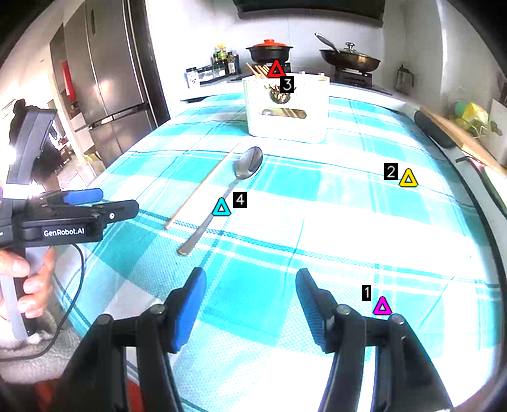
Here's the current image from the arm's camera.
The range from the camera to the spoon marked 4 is 25 centimetres.
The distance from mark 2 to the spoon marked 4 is 32 centimetres.
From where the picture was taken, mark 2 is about 25 centimetres away.
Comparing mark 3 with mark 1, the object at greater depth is mark 3.
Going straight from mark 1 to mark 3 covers 107 centimetres.
